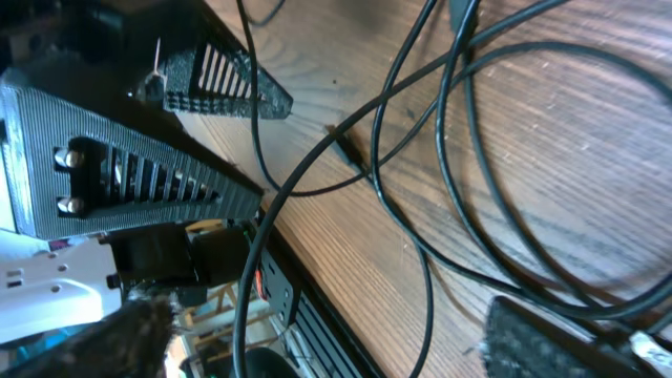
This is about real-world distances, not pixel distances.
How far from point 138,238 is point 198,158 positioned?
0.255 metres

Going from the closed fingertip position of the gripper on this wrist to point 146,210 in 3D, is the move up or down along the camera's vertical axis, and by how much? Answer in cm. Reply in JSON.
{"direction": "up", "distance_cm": 2.6}

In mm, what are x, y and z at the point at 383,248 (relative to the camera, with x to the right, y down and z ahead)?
(38, 46, 257)

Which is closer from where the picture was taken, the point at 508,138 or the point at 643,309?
the point at 643,309

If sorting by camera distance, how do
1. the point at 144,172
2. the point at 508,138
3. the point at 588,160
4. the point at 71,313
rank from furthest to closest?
the point at 71,313 > the point at 508,138 > the point at 588,160 > the point at 144,172

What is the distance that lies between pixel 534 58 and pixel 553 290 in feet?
0.356

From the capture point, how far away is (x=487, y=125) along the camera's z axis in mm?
174

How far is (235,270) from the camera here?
374mm

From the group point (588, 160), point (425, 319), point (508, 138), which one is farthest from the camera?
point (425, 319)

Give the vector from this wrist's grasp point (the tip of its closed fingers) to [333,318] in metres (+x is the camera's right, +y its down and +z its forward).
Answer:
(0.000, 0.090, 0.229)

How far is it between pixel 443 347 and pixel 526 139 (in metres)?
0.146

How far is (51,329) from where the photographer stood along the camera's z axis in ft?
0.951

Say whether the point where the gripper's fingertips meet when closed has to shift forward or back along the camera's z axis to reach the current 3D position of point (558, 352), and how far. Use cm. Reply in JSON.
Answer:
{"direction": "back", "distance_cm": 3.0}

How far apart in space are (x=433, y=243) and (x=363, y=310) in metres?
0.110

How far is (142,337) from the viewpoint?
7.6cm

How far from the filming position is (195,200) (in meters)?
0.129

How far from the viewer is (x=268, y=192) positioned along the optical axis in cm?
40.8

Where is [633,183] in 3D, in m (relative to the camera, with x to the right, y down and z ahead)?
(0.116, -0.002, 0.130)

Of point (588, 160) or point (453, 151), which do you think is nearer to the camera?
point (588, 160)

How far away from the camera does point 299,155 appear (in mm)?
335

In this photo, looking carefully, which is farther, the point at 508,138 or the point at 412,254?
the point at 412,254

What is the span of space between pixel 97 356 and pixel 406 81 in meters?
0.189

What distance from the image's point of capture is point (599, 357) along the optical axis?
63 millimetres

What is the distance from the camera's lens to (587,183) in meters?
0.143

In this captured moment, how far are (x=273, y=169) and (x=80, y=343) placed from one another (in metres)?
0.328

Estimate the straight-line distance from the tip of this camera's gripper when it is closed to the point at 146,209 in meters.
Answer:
0.079

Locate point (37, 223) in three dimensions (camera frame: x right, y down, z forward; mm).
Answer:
(-100, 12, 114)
